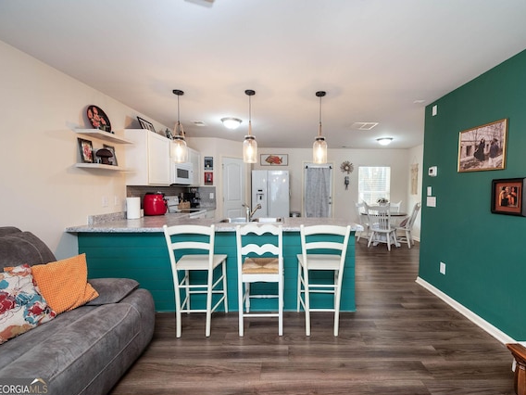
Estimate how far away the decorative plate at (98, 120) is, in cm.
254.1
